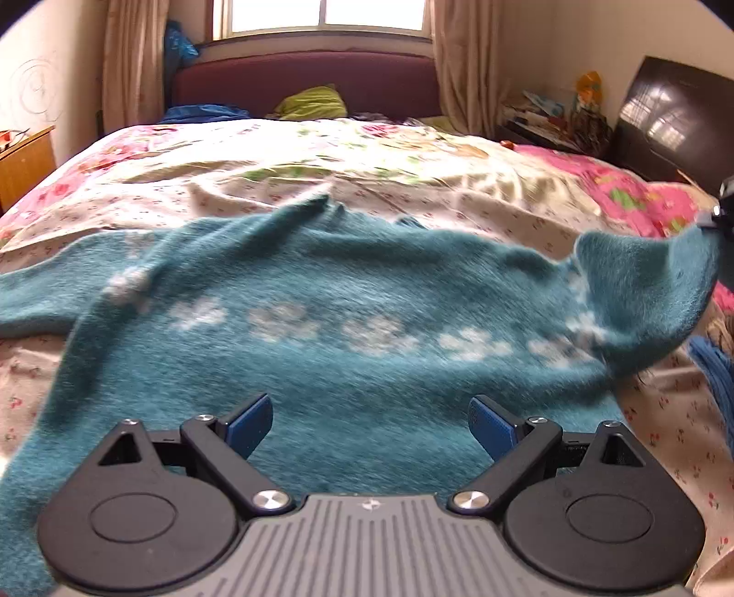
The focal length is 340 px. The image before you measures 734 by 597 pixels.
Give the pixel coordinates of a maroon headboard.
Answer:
(303,83)

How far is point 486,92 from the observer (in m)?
1.46

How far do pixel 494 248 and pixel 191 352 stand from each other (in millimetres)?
291

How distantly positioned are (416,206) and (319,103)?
4.805 feet

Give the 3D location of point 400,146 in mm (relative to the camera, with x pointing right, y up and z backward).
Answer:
(67, 387, -697)

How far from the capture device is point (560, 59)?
1.30 m

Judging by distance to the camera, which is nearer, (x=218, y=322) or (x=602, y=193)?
(x=218, y=322)

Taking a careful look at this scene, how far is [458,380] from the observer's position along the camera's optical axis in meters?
0.22

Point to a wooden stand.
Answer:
[25, 161]

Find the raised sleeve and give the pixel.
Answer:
(652,294)

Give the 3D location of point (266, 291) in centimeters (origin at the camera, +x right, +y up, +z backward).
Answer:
(-8.3, 2.2, -26.7)

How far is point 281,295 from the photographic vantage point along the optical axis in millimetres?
266

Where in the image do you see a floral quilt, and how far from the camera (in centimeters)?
(344, 170), 49.4 centimeters

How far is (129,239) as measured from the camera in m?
0.29

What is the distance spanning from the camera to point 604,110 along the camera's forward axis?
1129mm

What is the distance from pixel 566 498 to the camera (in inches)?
2.14

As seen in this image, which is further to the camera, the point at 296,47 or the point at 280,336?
the point at 296,47

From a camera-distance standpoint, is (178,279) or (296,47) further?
(296,47)

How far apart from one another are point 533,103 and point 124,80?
2.37m

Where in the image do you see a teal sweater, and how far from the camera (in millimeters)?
(330, 331), 246 millimeters

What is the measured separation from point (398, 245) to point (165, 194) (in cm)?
34.7

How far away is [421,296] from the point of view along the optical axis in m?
0.28
